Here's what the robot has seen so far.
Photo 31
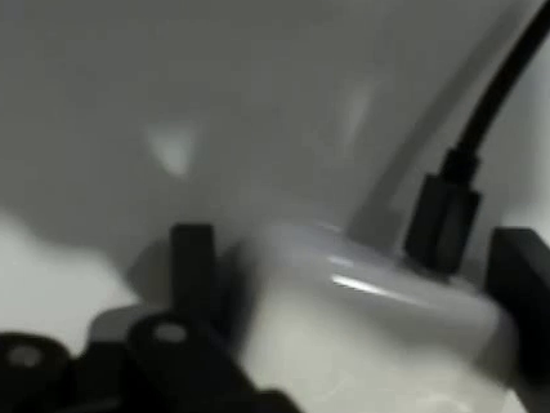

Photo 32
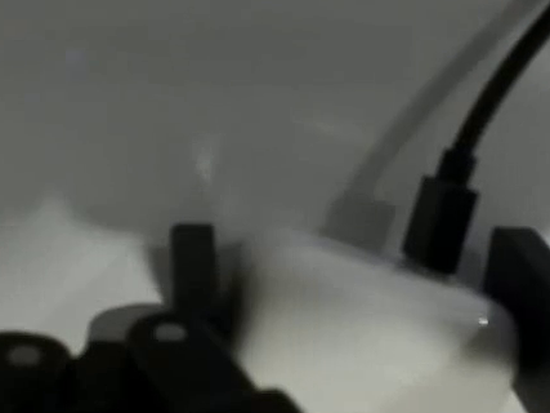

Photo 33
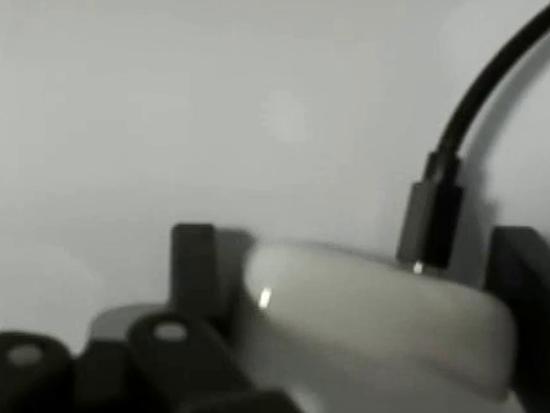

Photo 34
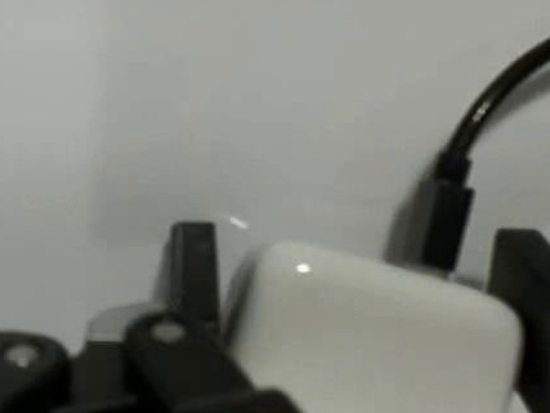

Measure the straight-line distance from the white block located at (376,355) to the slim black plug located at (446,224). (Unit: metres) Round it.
0.03 metres
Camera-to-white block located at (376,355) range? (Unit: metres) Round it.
0.15 metres
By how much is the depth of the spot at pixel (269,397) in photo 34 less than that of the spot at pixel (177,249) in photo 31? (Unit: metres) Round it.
0.05 metres
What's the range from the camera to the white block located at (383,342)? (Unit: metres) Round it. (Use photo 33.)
0.15 metres
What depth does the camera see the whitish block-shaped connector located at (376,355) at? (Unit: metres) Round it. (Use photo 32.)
0.15 metres
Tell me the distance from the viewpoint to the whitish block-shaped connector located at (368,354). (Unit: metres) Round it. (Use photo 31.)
0.15 metres
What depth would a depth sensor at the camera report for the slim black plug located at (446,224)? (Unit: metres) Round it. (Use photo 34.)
0.17 metres
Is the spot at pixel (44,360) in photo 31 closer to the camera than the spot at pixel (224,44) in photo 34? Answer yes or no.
Yes
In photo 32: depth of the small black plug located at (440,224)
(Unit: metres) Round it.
0.16 metres
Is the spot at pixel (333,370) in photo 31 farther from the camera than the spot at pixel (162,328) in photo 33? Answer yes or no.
Yes
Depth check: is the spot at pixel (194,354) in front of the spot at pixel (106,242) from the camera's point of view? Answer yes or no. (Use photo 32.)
Yes
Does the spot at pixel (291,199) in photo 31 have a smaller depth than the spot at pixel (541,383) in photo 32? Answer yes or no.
No
